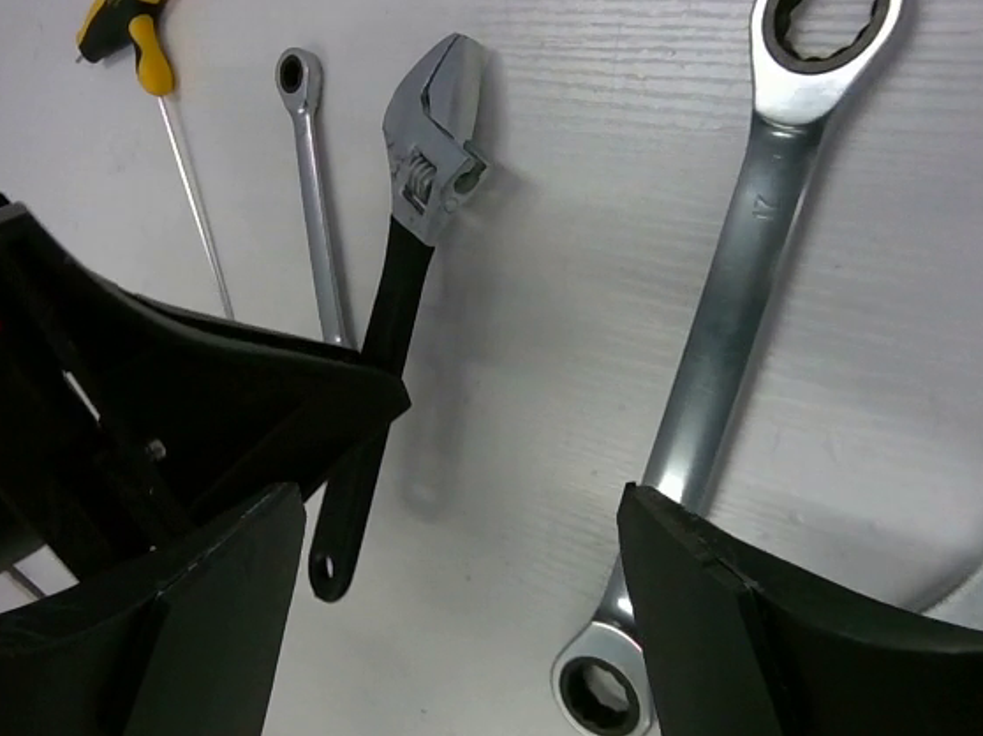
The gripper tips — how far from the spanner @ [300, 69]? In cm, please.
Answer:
18.8 centimetres
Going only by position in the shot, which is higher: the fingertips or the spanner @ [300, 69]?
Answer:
the spanner @ [300, 69]
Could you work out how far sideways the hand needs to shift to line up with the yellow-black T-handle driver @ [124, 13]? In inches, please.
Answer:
left by 5.9 inches
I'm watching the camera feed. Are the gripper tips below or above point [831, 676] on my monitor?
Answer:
above
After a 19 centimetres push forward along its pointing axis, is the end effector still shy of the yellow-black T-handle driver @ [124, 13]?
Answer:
yes
